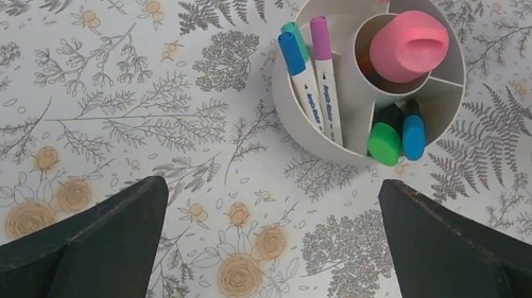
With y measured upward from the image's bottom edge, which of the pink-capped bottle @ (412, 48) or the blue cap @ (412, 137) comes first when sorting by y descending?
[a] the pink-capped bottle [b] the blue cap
a
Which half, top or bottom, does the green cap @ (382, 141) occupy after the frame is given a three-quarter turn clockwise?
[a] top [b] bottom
a
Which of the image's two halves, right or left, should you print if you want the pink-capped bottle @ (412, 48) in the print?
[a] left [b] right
b
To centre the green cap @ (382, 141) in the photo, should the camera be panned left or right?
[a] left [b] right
b
